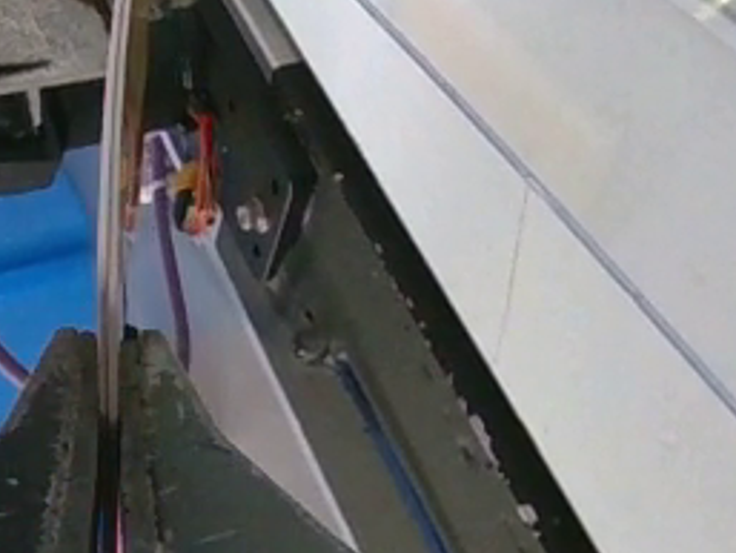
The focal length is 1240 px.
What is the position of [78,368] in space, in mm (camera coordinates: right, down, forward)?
(-29, 9, 119)

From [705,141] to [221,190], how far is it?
10.19 inches

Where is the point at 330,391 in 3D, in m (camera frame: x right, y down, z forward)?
(-0.016, 0.042, 0.462)

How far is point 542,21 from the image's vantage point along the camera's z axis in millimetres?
304

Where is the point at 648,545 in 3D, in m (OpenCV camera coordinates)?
(0.066, 0.065, 0.326)

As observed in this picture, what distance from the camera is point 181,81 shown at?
477 mm

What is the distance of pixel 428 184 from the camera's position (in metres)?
0.37

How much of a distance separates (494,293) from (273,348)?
170 millimetres

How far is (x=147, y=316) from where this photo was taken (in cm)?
64.6

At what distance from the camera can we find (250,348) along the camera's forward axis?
0.54 metres

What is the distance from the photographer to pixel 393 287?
0.41m

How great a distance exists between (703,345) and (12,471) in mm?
219

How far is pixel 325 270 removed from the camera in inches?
17.62

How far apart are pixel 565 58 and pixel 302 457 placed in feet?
0.84

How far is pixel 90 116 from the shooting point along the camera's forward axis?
1.530 ft

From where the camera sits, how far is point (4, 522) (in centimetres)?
8.2

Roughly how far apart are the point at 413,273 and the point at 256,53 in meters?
0.10
